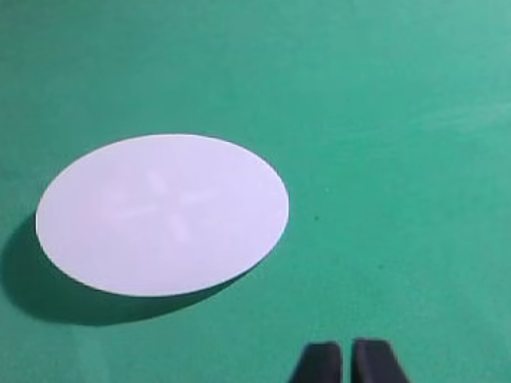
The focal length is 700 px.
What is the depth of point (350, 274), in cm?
31.0
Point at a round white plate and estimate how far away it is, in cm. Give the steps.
Location: (171, 213)
Edges: (36, 215), (287, 215)
Apparent size = 287 − 36 = 251 px
Actual size ≈ 11.7 cm
Depth = focal length × actual size ÷ apparent size = 700 × 11.7 ÷ 251 = 32.6 cm
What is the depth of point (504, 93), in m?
0.414
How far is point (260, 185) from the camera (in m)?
0.358
